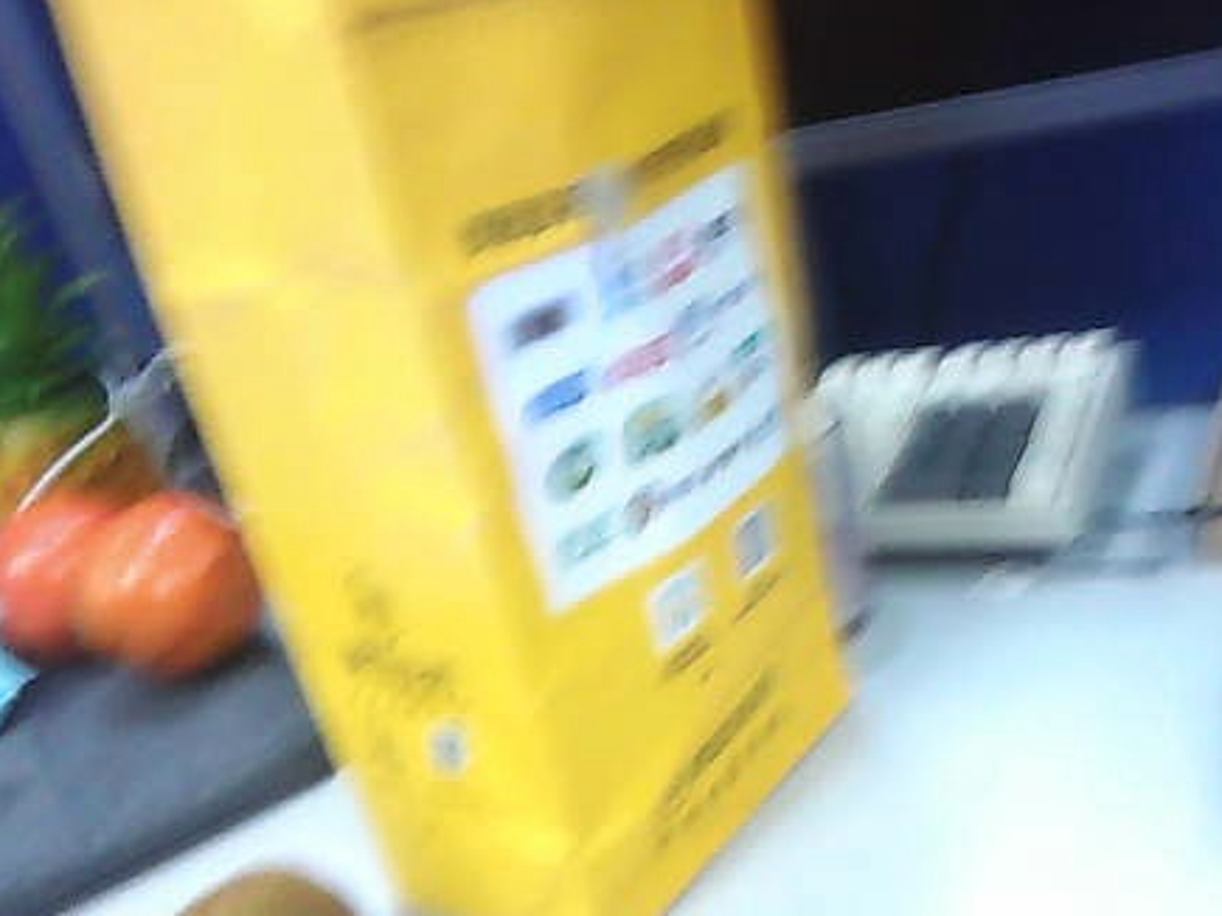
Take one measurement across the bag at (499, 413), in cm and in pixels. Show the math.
Actual size ≈ 17.4 cm
Opposite edges: (232, 497), (795, 321)
Apparent size = √((795 − 232)² + (497 − 321)²) = 590 px
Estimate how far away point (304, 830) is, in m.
0.481
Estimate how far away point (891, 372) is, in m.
0.630
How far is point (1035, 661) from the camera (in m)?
0.475
